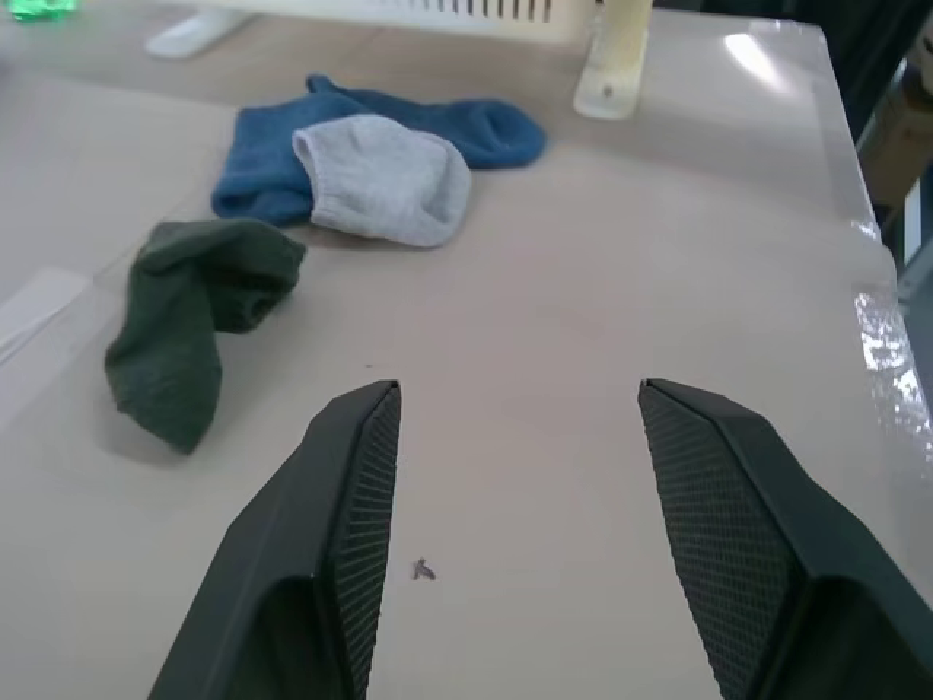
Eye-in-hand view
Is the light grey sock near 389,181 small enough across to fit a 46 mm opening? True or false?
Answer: False.
